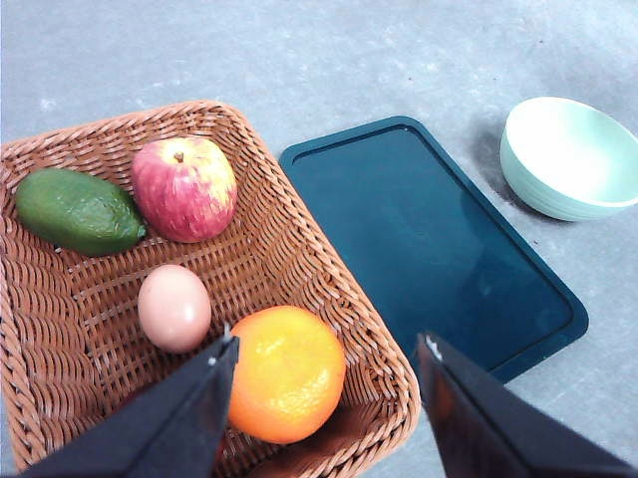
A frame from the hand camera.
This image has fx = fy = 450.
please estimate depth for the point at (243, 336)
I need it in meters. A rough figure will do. 0.26
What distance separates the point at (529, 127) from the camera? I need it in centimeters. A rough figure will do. 48
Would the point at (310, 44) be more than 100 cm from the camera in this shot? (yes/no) no
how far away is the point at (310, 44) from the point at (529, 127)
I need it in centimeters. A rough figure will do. 27
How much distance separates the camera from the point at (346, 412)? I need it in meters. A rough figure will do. 0.29
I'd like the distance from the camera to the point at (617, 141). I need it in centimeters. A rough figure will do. 47
